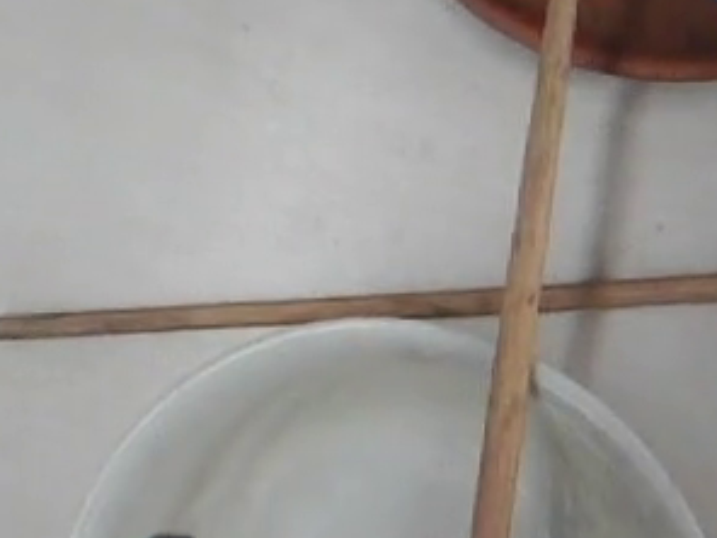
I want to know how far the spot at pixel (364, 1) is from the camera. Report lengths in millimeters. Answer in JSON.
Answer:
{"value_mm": 276}
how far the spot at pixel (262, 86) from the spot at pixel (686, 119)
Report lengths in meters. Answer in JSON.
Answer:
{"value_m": 0.096}
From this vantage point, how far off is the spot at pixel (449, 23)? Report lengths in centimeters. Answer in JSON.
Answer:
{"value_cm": 27.3}
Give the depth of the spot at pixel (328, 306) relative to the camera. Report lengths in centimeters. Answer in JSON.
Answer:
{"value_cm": 27.5}
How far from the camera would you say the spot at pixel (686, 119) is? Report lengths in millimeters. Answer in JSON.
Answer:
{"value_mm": 265}
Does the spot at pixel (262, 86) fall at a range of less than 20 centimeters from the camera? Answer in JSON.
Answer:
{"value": false}
